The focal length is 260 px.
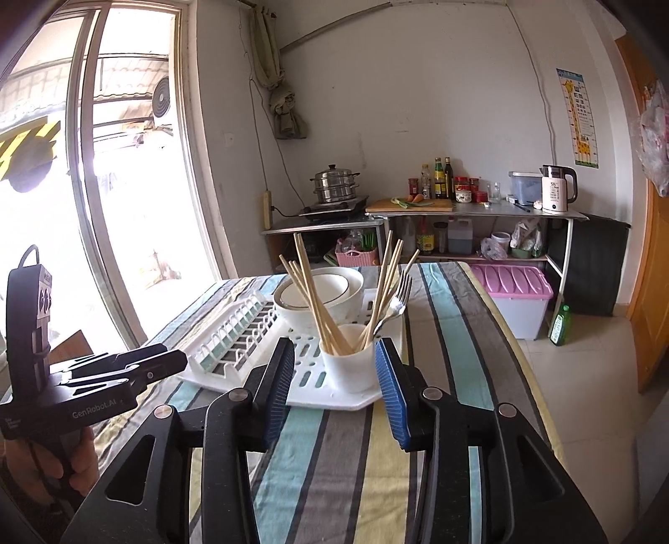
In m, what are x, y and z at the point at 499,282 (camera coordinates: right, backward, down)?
(0.908, -1.188, 0.007)

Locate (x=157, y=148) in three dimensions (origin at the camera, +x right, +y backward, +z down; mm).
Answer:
(-2012, -2167, -1520)

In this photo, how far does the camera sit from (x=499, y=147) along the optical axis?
46.14 inches

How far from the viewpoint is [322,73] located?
1364 millimetres

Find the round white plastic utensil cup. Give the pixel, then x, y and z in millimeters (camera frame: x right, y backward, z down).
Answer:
[350,364], at (20, -276, 93)

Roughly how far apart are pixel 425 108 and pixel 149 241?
12.404 ft

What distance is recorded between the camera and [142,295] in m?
2.964

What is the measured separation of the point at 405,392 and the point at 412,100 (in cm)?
173.9

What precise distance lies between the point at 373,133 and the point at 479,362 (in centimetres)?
158.2

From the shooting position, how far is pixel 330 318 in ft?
1.087

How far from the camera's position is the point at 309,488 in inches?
7.53

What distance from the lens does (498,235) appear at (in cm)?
134.7

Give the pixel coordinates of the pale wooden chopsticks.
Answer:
(312, 295)

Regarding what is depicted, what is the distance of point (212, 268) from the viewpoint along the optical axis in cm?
135.5

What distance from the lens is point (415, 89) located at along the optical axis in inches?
48.39

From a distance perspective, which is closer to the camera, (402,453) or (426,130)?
(402,453)

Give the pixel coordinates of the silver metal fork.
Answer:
(399,295)

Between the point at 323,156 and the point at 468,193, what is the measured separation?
0.996m

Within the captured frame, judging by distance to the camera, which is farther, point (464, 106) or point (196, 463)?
point (464, 106)
